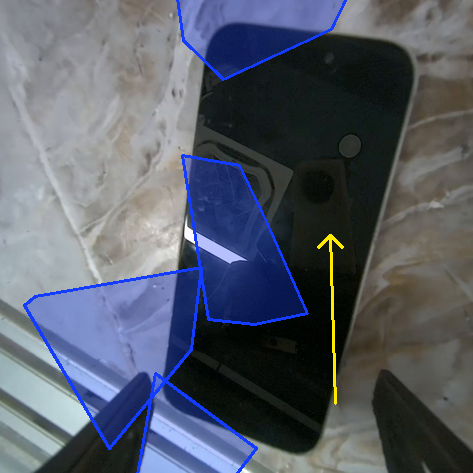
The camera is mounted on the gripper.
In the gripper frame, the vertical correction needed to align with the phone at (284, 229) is 44 mm up.
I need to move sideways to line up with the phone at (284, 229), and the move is 9 mm right.
